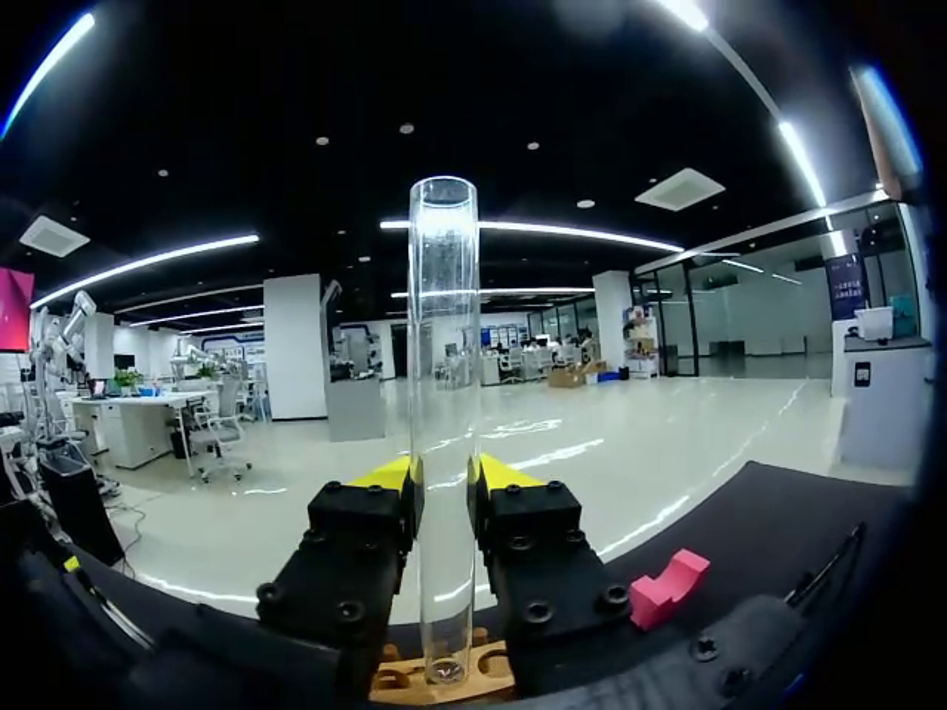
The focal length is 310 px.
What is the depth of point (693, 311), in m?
4.776
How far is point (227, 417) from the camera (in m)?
2.271
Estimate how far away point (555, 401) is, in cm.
467.7
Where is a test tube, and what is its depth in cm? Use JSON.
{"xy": [441, 235], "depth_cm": 9.1}
